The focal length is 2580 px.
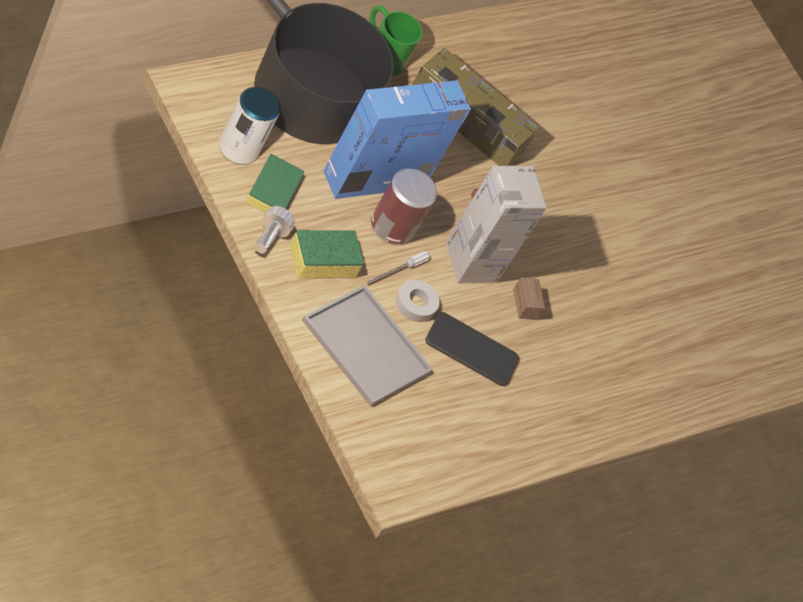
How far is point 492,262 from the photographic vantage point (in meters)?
4.03

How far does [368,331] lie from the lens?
3944mm

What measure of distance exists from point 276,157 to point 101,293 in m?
0.98

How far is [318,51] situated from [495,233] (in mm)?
494

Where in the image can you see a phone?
(472,349)

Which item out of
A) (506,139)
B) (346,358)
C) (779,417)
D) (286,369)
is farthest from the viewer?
(779,417)

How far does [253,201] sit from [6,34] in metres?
1.37

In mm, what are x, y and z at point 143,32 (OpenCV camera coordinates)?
(-447, -464, 4467)

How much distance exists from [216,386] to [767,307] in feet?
3.79

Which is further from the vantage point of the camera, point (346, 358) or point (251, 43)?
point (251, 43)

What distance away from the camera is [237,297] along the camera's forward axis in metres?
5.02

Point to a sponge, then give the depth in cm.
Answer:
(274,184), 401.1 cm

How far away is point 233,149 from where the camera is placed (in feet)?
13.17

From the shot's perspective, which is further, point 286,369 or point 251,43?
point 286,369

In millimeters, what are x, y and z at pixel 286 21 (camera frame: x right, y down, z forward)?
(-183, -446, 4120)

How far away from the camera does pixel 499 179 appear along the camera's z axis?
3.92m

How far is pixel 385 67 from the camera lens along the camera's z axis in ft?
13.58

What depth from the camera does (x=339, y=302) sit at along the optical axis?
395.4 centimetres

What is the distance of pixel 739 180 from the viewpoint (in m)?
4.40
